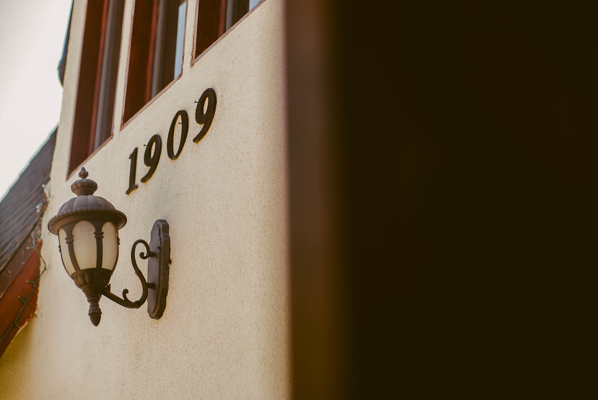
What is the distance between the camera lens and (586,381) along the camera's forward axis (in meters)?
2.70

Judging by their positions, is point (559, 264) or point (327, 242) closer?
point (327, 242)

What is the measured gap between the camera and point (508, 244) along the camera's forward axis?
8.63ft

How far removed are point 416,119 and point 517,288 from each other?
93 centimetres

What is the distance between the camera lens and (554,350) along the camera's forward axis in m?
2.62

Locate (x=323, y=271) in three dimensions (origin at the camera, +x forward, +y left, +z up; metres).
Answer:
(2.04, -0.09, -0.26)

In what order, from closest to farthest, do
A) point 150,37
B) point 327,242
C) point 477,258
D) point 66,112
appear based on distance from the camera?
1. point 327,242
2. point 477,258
3. point 150,37
4. point 66,112

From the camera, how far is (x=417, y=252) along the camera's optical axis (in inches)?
90.5

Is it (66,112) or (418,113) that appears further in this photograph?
(66,112)

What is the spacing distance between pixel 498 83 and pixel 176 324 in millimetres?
2041

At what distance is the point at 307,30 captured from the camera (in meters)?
2.37

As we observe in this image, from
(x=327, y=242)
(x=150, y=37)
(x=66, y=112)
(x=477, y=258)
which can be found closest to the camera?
(x=327, y=242)

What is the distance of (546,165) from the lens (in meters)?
2.88

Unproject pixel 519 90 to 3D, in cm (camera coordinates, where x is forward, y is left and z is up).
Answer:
(291, -117, 58)

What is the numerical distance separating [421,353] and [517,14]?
1.98 meters

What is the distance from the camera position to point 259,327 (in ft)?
6.78

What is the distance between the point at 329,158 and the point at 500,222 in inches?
39.3

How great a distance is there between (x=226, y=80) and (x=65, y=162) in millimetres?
2613

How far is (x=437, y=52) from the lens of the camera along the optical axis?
2686 millimetres

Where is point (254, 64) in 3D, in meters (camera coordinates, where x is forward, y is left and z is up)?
(2.51, 0.20, 0.62)

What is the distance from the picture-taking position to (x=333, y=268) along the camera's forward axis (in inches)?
80.9

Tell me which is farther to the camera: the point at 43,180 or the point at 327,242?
the point at 43,180

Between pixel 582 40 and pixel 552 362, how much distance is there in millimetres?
1854
